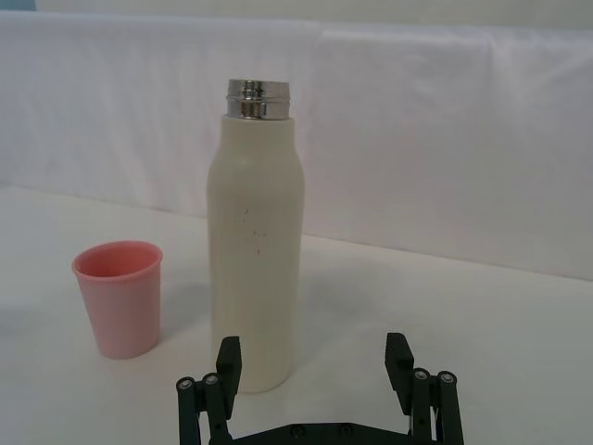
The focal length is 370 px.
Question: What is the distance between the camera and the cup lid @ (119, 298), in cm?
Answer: Maybe 27.7 cm.

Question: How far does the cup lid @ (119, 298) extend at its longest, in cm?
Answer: It's 10.1 cm long.

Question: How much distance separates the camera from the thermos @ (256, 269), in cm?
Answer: 24.1 cm, roughly.

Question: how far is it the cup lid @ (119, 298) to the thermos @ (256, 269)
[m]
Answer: About 0.118 m.

